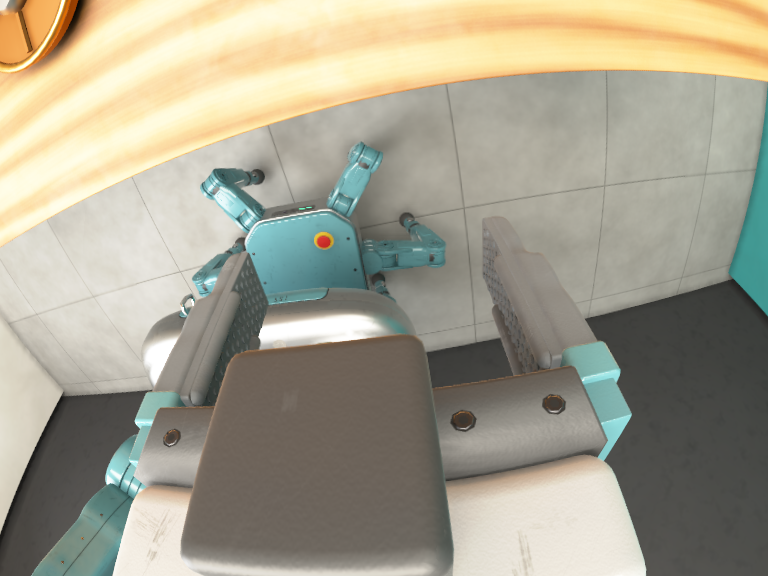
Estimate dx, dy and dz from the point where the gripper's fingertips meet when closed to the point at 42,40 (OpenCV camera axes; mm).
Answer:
(-279, -197, 24)

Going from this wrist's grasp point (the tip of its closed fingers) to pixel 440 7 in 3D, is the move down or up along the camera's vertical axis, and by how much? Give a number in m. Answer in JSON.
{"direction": "up", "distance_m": 0.197}

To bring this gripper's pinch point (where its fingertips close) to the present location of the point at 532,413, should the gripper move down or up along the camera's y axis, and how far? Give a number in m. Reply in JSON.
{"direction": "down", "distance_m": 0.034}

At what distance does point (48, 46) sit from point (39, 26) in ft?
0.081

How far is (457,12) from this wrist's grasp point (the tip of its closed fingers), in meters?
0.218

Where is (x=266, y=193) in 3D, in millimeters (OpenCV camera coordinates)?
(-353, -284, 1096)

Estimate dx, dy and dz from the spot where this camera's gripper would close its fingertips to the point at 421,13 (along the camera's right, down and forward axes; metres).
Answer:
(0.034, -0.192, 0.076)

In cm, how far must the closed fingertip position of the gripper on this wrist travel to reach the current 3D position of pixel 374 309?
37.7

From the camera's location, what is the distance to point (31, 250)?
3.733ft

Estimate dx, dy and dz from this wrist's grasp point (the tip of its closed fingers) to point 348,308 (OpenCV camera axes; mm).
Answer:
(-42, 39, 367)

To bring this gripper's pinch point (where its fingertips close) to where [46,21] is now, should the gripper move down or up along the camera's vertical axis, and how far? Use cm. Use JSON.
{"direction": "up", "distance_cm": 20.9}

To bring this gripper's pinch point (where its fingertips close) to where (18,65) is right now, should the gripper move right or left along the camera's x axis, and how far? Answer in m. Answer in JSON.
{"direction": "left", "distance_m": 0.311}

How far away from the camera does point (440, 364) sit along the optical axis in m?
1.461

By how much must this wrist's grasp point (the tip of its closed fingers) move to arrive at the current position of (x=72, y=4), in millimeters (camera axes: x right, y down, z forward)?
(-246, -219, 18)

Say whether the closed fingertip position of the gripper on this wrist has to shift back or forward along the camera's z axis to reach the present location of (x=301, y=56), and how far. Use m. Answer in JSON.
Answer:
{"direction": "forward", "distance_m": 0.093}

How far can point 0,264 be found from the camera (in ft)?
3.806

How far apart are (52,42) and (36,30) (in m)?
0.026

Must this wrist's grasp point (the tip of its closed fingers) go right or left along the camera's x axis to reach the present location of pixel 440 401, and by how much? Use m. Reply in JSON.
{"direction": "right", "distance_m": 0.017}

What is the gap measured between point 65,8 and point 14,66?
0.257ft

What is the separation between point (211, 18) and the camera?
0.223m
